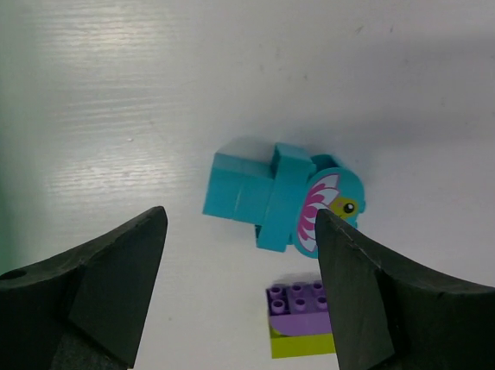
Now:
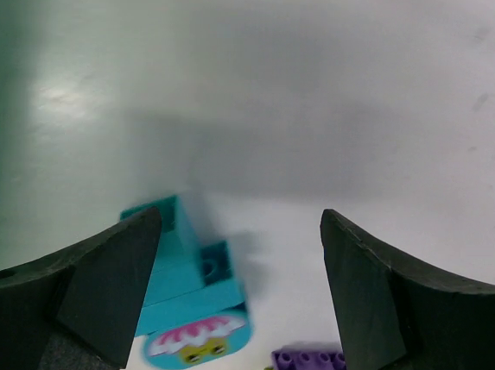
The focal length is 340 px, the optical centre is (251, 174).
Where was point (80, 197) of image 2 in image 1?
[43, 169]
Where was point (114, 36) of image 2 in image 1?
[17, 42]
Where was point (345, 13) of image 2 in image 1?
out of view
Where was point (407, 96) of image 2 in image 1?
[256, 2]
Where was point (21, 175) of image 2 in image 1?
[1, 161]
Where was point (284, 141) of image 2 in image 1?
[169, 78]
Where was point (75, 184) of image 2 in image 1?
[36, 158]
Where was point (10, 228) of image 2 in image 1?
[9, 204]
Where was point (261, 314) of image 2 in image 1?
[231, 249]
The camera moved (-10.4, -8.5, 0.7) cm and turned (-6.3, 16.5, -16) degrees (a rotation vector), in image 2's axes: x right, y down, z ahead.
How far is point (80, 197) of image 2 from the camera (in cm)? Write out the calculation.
Match in image 1: (43, 169)
Lens distortion: small
Without the rotation = (43, 169) rotated by (6.3, -16.5, 16) degrees = (-112, 34)
Disparity in x = -112 - 80 = -192 px
Pixels from centre = -112 - 251 = -363 px
Depth = (focal length × move right - pixels from centre × move ahead) / disparity = (340 × (-10.4) - (-363) × 0.7) / (-192) = (-3536 - (-254.1)) / (-192) = -3281.9 / (-192) = 17.1 cm
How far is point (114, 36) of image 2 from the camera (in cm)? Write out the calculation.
Match in image 1: (17, 42)
Lens distortion: small
Without the rotation = (17, 42) rotated by (6.3, -16.5, 16) degrees = (-118, -152)
Disparity in x = -118 - 114 = -232 px
Pixels from centre = -118 - 251 = -369 px
Depth = (focal length × move right - pixels from centre × move ahead) / disparity = (340 × (-10.4) - (-369) × 0.7) / (-232) = (-3536 - (-258.3)) / (-232) = -3277.7 / (-232) = 14.1 cm
